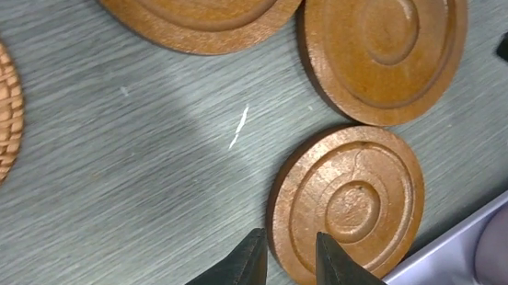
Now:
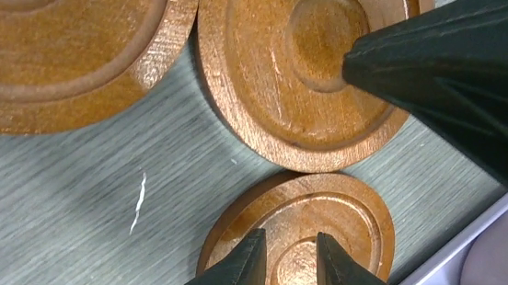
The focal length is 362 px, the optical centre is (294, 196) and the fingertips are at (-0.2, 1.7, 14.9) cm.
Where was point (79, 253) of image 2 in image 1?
[192, 157]
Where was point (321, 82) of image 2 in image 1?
[380, 56]
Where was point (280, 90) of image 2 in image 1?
[352, 56]
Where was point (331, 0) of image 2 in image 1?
out of view
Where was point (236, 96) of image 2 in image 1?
[324, 52]
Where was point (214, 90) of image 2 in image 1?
[310, 45]
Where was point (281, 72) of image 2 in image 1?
[354, 42]
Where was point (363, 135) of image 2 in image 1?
[407, 103]
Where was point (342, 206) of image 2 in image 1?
[387, 159]
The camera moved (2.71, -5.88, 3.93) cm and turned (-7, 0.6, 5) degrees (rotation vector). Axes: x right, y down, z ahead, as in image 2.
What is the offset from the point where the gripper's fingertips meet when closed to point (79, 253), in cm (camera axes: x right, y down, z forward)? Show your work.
In image 1: (192, 157)
Lens distortion: small
With the camera's turn undone = (192, 157) rotated by (7, -0.6, -5) degrees = (181, 121)
Disparity in y = 121 - 253 = -132 px
Pixels from centre = 121 - 196 = -75 px
Depth = (focal length * move down - pixels from centre * move ahead) / disparity = (362 * (-5.88) - (-75) * 3.93) / (-132) = (-2128.56 - (-294.75)) / (-132) = -1833.81 / (-132) = 13.9 cm
Right of the camera = (x - centre x) * depth / focal length = (79 - 294) * 13.9 / 362 = -8.3 cm
Down from the camera = (y - centre y) * depth / focal length = (253 - 196) * 13.9 / 362 = 2.2 cm
From the fingertips = (right, down, depth) - fingertips = (-8.3, 2.2, 13.9) - (-0.2, 1.7, 14.9) = (-8.1, 0.5, -1.0) cm
Would the fingertips close on that exact spot? no
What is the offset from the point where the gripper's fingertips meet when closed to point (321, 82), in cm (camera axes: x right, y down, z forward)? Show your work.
In image 1: (380, 56)
Lens distortion: small
With the camera's turn undone = (380, 56) rotated by (7, -0.6, -5) degrees = (366, -5)
Disparity in y = -5 - 82 = -87 px
Pixels from centre = -5 - 196 = -201 px
Depth = (focal length * move down - pixels from centre * move ahead) / disparity = (362 * (-5.88) - (-201) * 3.93) / (-87) = (-2128.56 - (-789.93)) / (-87) = -1338.63 / (-87) = 15.4 cm
Right of the camera = (x - centre x) * depth / focal length = (321 - 294) * 15.4 / 362 = 1.1 cm
Down from the camera = (y - centre y) * depth / focal length = (82 - 196) * 15.4 / 362 = -4.8 cm
From the fingertips = (right, down, depth) - fingertips = (1.1, -4.8, 15.4) - (-0.2, 1.7, 14.9) = (1.3, -6.5, 0.5) cm
Would the fingertips close on that exact spot? no
